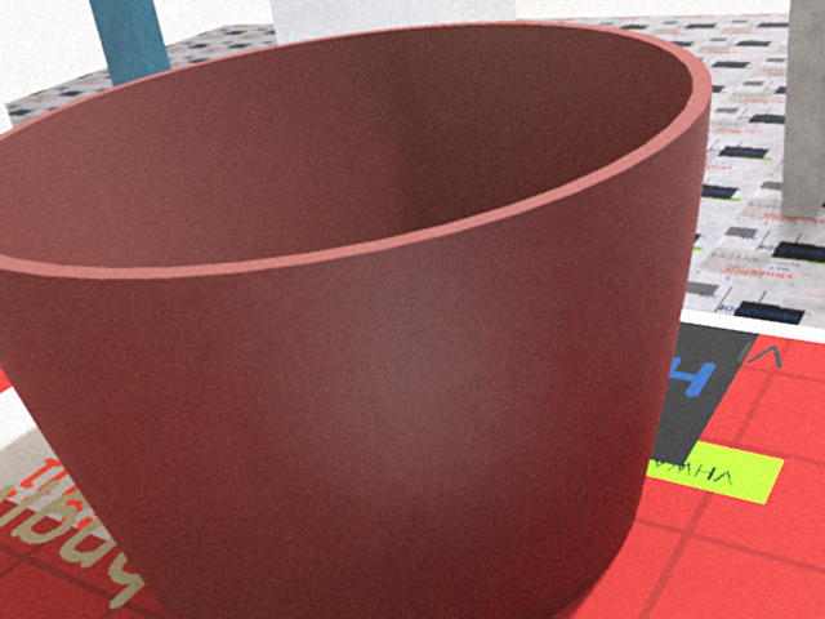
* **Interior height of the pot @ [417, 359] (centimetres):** 13.5
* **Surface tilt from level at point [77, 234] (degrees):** 82
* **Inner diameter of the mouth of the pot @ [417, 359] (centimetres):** 21.4
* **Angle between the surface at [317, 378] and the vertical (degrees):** 7
